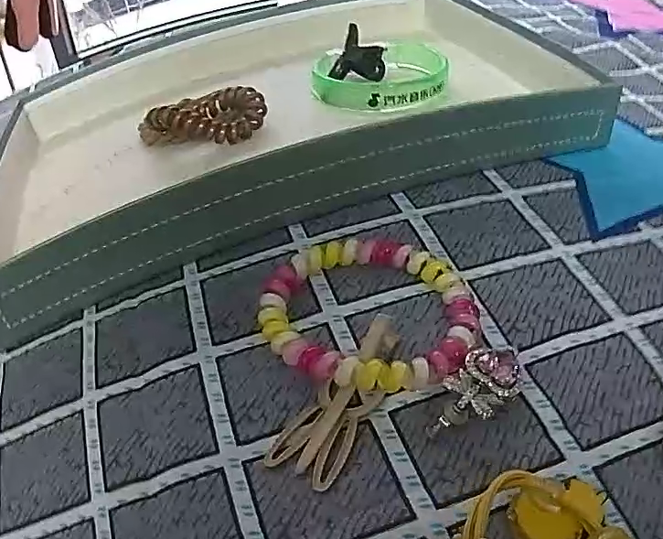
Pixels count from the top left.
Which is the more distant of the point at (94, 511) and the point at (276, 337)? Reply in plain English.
Between the point at (94, 511) and the point at (276, 337), the one lying at greater depth is the point at (276, 337).

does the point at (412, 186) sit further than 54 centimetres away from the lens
no

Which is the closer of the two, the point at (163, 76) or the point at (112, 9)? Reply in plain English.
Measured from the camera, the closer of the point at (163, 76) and the point at (112, 9) is the point at (163, 76).

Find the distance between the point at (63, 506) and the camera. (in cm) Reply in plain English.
The distance from the camera to the point at (63, 506) comes out to 14.5 centimetres.

